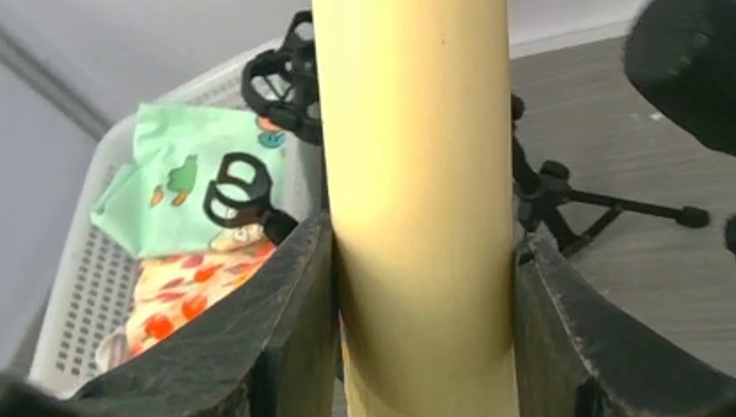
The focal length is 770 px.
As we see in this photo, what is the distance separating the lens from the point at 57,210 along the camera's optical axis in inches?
41.87

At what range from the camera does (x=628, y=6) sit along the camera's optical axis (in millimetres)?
699

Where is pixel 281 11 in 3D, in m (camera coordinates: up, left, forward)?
(0.215, 0.093, 0.835)

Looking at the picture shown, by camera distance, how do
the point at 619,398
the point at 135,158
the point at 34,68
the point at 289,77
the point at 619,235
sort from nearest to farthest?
1. the point at 619,398
2. the point at 289,77
3. the point at 619,235
4. the point at 135,158
5. the point at 34,68

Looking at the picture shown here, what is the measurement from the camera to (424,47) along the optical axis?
0.369ft

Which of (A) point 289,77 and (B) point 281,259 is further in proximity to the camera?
(A) point 289,77

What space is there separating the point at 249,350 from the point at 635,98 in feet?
1.98

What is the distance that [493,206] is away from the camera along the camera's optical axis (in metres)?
0.13

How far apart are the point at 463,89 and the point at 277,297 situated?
0.04 m

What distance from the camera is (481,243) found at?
0.13 metres

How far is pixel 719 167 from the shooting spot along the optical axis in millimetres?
549

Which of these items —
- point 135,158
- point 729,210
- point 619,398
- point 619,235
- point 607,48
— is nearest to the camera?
point 619,398

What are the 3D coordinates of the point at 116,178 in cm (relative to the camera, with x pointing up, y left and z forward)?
(3.4, 26.3, 84.1)

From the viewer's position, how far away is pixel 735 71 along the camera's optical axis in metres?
0.20

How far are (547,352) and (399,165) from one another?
0.131 ft

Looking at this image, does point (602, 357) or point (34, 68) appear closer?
point (602, 357)

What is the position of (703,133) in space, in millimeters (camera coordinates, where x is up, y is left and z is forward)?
(21, -97, 213)

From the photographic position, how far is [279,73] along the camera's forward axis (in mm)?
437

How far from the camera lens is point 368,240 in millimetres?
128

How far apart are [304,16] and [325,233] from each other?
1.518 ft

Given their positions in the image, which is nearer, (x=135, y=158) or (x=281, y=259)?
(x=281, y=259)

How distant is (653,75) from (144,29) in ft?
2.67
